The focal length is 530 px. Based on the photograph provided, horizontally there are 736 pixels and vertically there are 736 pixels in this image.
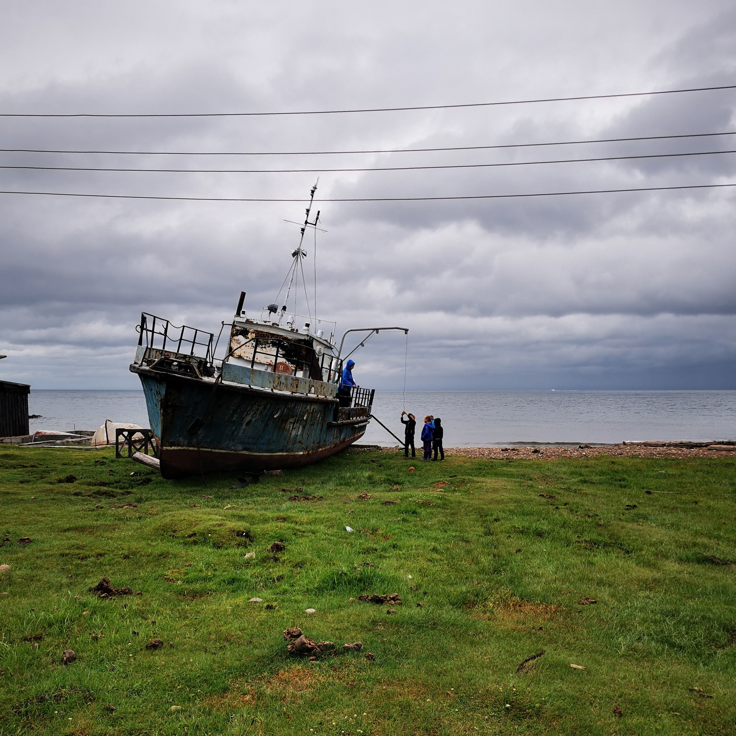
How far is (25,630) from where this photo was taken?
4.99 m

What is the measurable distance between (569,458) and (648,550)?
1284cm

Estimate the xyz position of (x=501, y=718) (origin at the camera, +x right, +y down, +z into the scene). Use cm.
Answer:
(102, 268, 404)

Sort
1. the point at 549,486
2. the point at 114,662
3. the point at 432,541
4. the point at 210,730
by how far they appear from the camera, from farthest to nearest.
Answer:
the point at 549,486 > the point at 432,541 > the point at 114,662 > the point at 210,730

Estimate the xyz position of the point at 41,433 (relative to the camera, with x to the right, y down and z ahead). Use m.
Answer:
(-18.18, 3.68, 29.45)

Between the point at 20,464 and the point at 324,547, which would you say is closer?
the point at 324,547

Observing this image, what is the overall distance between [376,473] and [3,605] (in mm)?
11955

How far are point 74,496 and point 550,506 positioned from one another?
34.6ft

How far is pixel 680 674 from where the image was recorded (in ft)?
16.0

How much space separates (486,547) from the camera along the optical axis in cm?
851

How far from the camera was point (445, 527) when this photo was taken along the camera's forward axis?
9562mm

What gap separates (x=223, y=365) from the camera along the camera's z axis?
13.7m

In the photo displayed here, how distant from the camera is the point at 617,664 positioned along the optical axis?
5.07 meters

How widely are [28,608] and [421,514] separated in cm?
677

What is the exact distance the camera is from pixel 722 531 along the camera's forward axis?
962 centimetres

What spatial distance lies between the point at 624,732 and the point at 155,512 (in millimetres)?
9140

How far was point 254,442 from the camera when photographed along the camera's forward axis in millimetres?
15039

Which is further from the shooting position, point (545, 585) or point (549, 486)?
point (549, 486)

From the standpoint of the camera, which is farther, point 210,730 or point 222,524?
point 222,524

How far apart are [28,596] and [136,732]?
298 cm

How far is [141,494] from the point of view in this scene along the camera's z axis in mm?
12758

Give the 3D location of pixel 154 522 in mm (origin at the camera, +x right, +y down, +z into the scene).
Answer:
(-3715, 2690, 9188)

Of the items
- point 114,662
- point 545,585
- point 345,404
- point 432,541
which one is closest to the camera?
point 114,662
